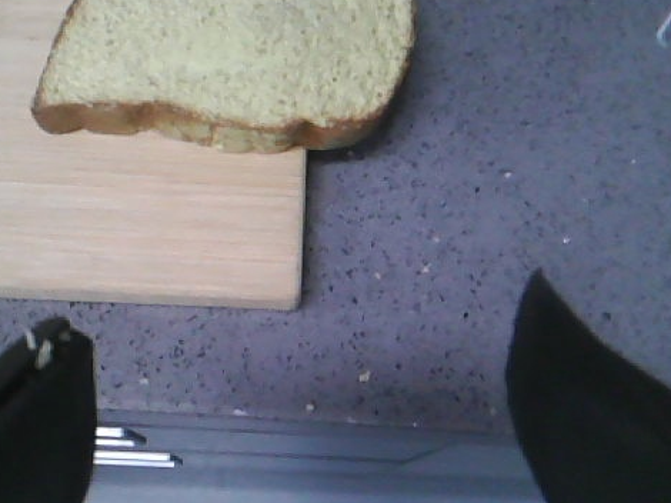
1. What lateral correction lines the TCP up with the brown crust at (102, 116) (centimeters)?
left 7.4
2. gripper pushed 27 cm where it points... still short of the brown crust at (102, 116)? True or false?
False.
